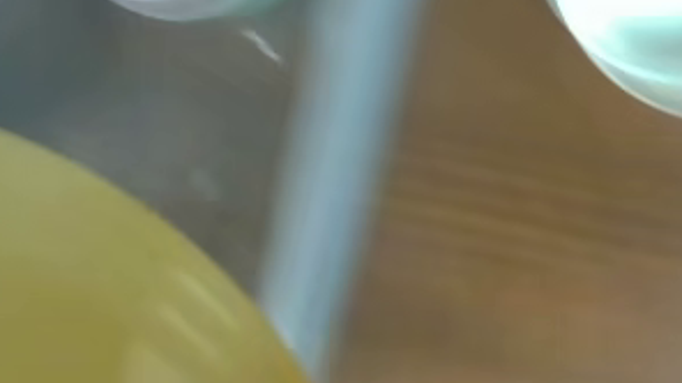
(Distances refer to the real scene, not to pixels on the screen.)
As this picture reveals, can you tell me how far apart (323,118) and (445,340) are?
11.5cm

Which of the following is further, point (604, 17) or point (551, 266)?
point (551, 266)

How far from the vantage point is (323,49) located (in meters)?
0.35

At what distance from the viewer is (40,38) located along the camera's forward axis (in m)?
0.41

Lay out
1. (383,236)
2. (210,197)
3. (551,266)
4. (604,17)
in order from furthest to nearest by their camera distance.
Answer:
(210,197), (383,236), (551,266), (604,17)

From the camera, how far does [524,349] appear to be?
31.8 cm

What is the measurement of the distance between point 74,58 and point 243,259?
0.14m

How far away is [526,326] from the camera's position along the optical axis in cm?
31.7

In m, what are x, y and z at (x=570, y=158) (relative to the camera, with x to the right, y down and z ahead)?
(0.094, -0.013, 0.310)

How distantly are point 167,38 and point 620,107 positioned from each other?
217 millimetres

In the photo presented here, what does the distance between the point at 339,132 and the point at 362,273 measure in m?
0.07

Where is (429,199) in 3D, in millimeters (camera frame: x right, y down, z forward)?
(39, 4, 332)

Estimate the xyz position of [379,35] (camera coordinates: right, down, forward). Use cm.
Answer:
(1.7, -6.8, 33.7)

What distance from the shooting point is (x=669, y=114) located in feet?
0.97

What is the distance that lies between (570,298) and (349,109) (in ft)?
0.41

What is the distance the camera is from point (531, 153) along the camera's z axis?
31.6 centimetres

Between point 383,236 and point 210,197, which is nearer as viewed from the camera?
point 383,236

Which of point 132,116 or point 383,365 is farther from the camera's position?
point 132,116

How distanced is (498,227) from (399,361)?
0.08 metres

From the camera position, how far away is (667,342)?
11.71 inches

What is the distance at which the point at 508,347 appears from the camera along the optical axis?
12.60 inches

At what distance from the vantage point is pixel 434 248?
33.1 cm

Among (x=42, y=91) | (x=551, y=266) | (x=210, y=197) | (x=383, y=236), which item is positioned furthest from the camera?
(x=42, y=91)
